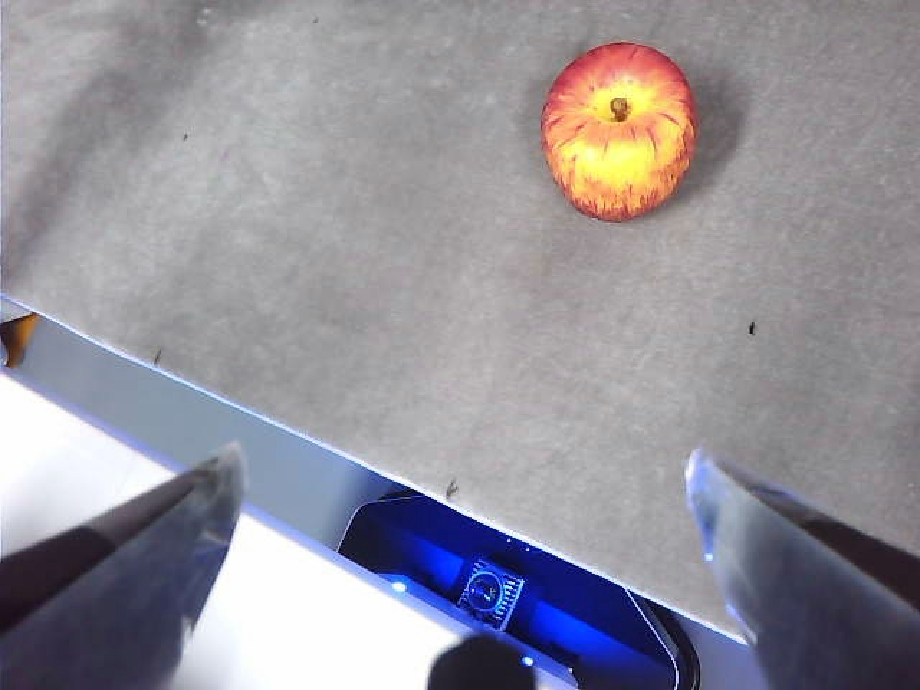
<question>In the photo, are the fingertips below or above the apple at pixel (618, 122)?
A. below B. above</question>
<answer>A</answer>
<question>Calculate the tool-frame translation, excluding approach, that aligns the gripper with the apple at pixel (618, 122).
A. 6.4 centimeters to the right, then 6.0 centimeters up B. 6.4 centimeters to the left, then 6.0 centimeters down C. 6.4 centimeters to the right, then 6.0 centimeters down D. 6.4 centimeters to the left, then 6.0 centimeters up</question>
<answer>A</answer>
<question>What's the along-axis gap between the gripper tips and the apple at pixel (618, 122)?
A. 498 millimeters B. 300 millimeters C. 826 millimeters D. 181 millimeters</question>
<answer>D</answer>
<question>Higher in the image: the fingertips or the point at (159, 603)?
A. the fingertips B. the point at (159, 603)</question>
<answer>A</answer>
